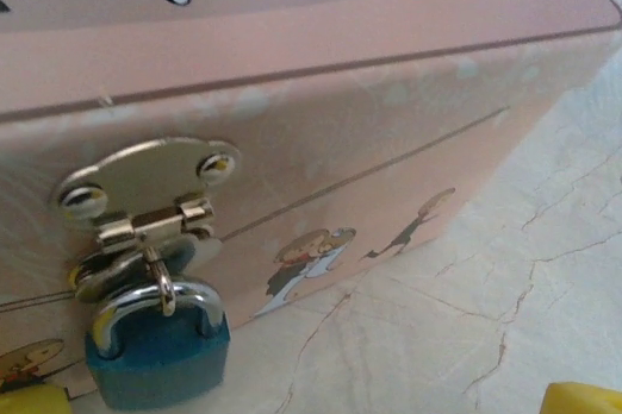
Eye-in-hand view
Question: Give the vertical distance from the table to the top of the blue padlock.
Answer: Around 51 millimeters.

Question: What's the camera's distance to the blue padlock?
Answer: Around 85 millimeters.

